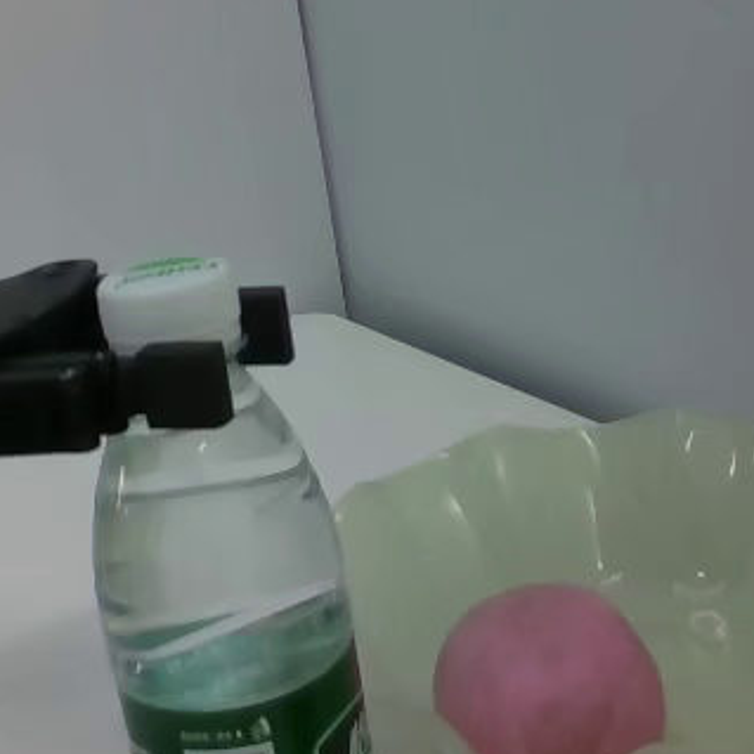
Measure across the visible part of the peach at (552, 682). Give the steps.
Actual span ≈ 5.9 cm
Opposite edges: (459, 735), (636, 635)
Span in the image = √((636 − 459)² + (735 − 635)²) = 203 px
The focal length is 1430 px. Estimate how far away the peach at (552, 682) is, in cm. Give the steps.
Distance from the camera = focal length × actual span ÷ span in the image = 1430 × 5.9 ÷ 203 = 41.6 cm
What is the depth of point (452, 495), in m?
0.535
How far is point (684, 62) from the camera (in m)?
0.580
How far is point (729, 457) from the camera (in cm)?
52.1
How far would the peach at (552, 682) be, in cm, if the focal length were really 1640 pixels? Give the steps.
Distance from the camera = focal length × actual span ÷ span in the image = 1640 × 5.9 ÷ 203 = 47.7 cm
